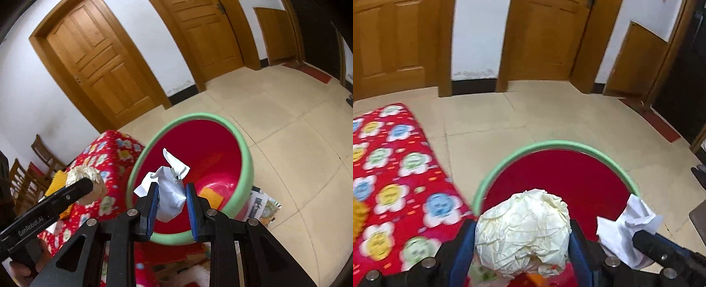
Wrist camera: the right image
When you look at this picture and think about how far things are from the camera, which would you say is nearer, the red flowered cloth seen at (394, 164) or the cream crumpled paper ball seen at (523, 234)?
(1) the red flowered cloth
(2) the cream crumpled paper ball
-> 2
Looking at this photo, is the white paper seen at (625, 234) or point (575, 100) farther from where the picture was taken?
(1) the white paper seen at (625, 234)
(2) point (575, 100)
-> 2
Estimate the distance from the camera to point (391, 49).
(1) 1.148 m
(2) 2.517 m
-> 1
depth check: point (487, 202) beyond point (431, 189)?
(1) Yes
(2) No
-> 1
So how far is the cream crumpled paper ball seen at (523, 234) from the red flowered cloth seen at (394, 164)?
(1) 0.457 m
(2) 0.295 m
(3) 0.190 m
(4) 0.709 m
-> 3
Tell me if point (557, 32) is farther away than point (616, 284).
(1) No
(2) Yes
-> 2
